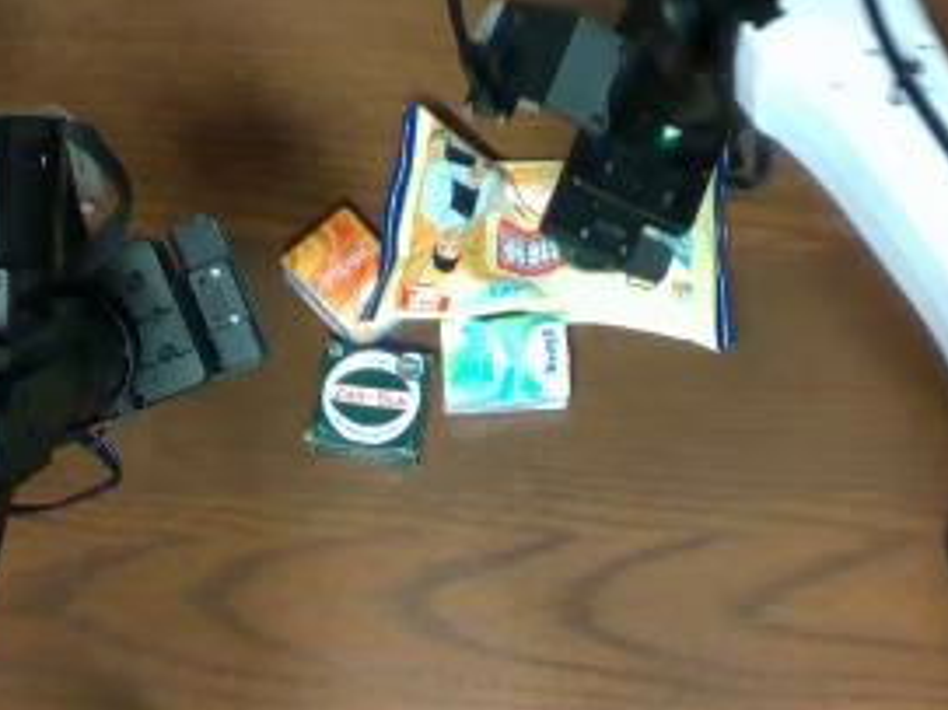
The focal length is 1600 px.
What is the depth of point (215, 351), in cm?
66.7
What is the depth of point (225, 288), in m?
0.66
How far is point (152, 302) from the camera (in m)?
0.65
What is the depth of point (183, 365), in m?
0.65
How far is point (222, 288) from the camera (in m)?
0.66
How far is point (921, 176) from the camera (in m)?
0.54
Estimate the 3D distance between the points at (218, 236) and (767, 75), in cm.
23.8
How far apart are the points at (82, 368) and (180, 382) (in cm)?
5.8
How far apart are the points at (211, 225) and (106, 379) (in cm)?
8.4
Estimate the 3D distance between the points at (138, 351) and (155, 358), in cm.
0.8
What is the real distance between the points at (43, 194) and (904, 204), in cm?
29.5
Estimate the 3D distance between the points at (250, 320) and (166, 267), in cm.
4.2
